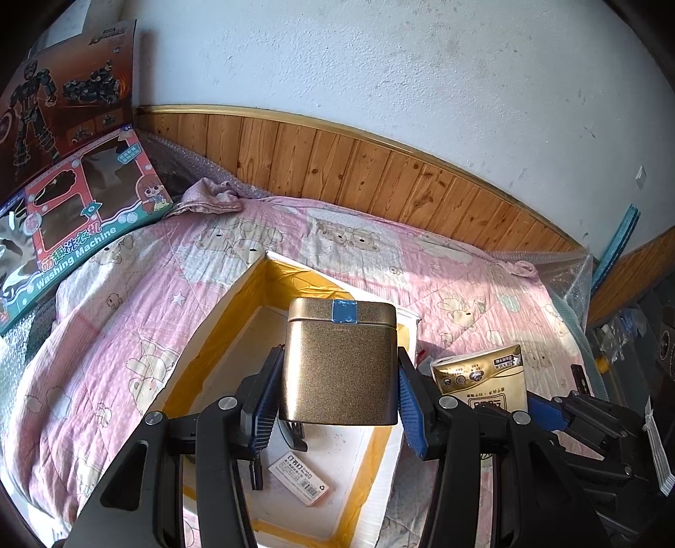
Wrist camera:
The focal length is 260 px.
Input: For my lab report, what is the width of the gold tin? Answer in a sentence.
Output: The physical width of the gold tin comes out to 1.8 in.
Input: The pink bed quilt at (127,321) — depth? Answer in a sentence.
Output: From the viewpoint of this photo, the pink bed quilt is 12.3 in away.
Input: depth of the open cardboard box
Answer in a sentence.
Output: The camera sees the open cardboard box at a depth of 12.1 in.
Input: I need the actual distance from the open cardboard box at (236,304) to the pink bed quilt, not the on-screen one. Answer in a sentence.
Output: Taking depth into account, the open cardboard box and the pink bed quilt are 8.5 in apart.
